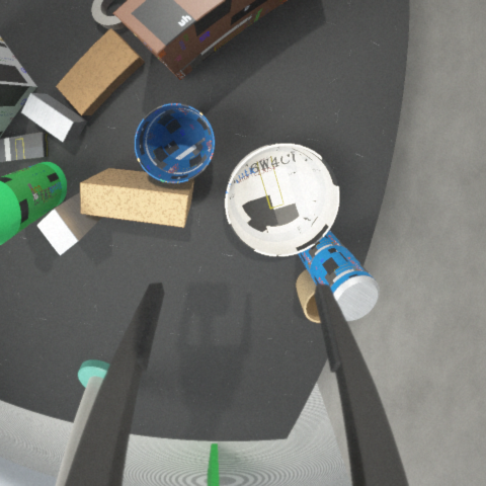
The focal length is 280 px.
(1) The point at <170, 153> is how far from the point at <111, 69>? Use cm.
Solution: 12cm.
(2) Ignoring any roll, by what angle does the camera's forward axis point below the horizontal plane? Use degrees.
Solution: 65 degrees.
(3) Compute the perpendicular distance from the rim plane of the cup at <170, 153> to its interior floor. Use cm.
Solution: 7cm.
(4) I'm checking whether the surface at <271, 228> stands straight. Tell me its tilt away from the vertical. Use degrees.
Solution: 43 degrees.
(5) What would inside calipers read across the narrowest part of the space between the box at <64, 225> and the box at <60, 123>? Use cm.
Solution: 6cm.
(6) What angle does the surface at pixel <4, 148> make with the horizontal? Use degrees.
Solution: 0 degrees.
